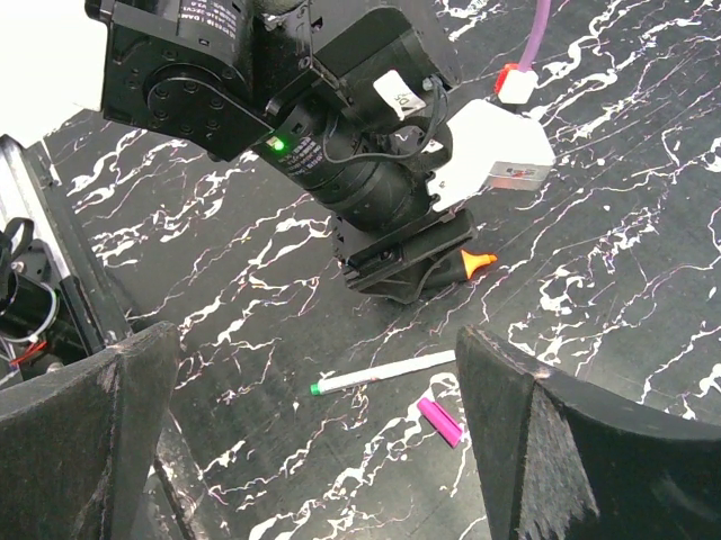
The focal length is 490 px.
To line up with the orange cap at (474, 261), the gripper must shift right.
Lining my fingers up with the purple cap at (437, 416) takes a sideways move of 8cm right.
The left/right displacement of the white pen relative to the tool tip is 4cm right.
The axial distance from the jaws to the orange cap at (474, 261) is 19cm.
